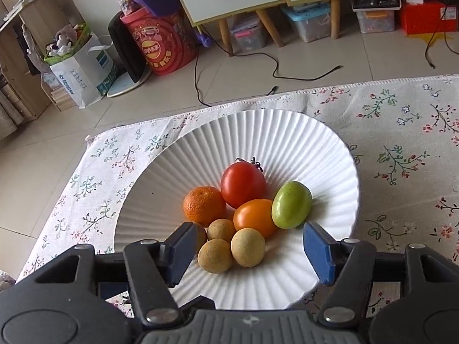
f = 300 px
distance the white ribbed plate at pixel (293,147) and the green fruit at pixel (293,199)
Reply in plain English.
69 mm or so.
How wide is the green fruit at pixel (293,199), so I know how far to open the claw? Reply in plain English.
Something like 27 mm.
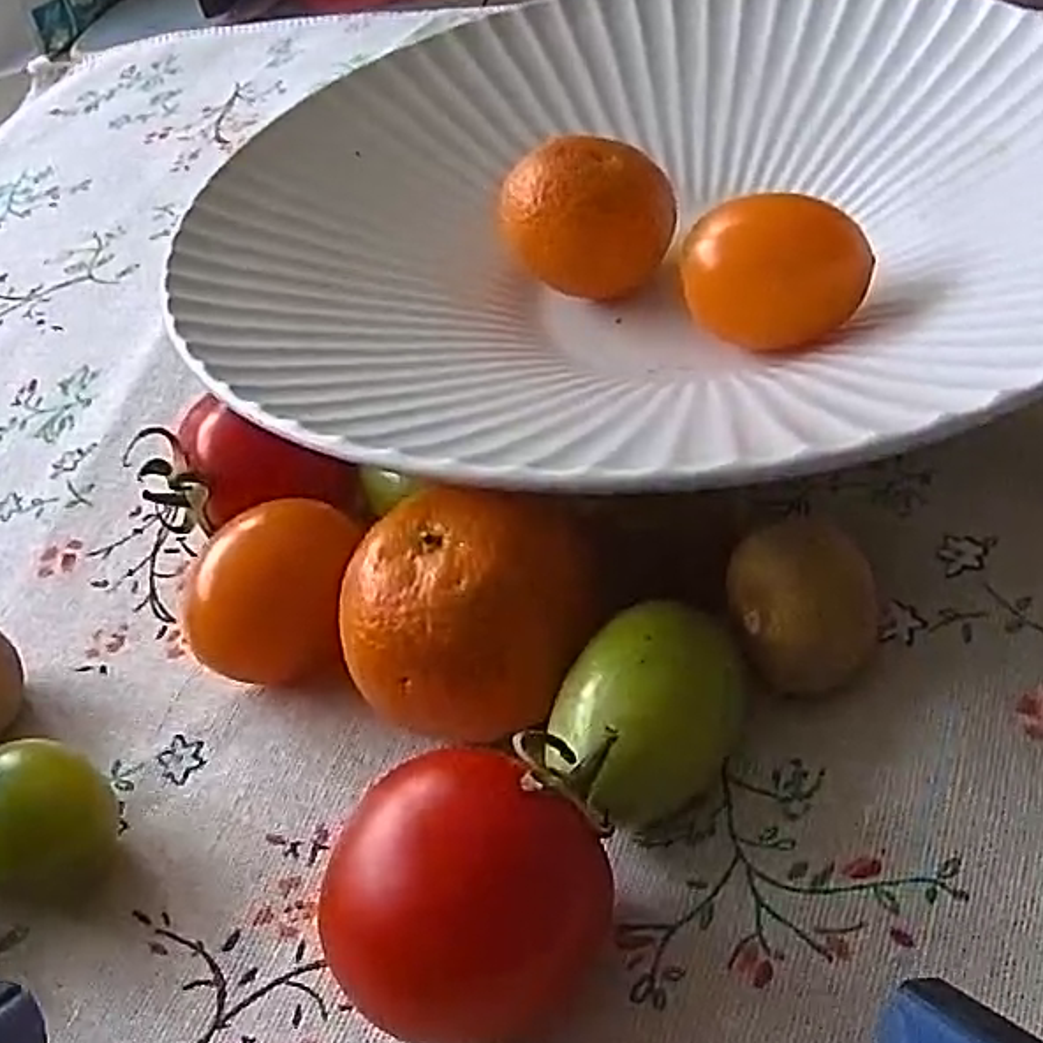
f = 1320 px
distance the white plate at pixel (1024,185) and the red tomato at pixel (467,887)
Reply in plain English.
186 mm or so.
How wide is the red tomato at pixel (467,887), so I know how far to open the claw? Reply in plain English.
Something like 37 mm.
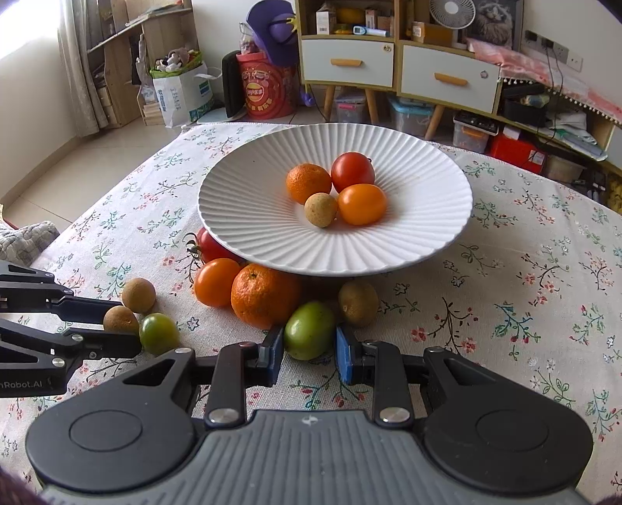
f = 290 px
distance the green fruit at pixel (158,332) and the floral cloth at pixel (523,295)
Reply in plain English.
254 mm or so.
